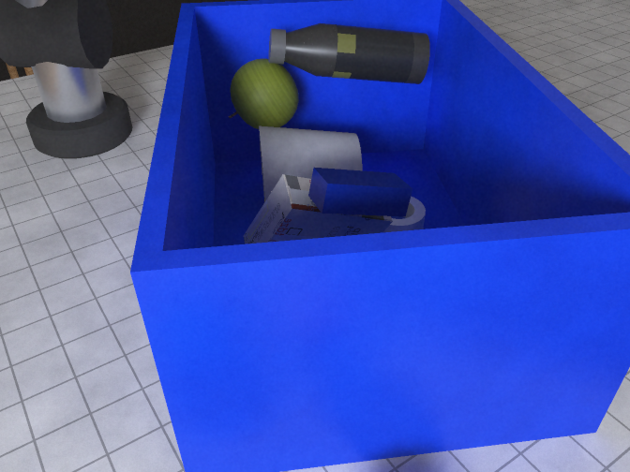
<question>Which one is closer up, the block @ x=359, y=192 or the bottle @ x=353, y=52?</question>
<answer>block</answer>
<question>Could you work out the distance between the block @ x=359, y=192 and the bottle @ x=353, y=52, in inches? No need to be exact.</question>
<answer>8</answer>
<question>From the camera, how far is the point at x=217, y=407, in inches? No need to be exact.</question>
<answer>12</answer>
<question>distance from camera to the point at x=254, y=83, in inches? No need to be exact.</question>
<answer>20</answer>
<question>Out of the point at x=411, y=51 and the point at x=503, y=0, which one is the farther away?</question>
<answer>point at x=503, y=0</answer>
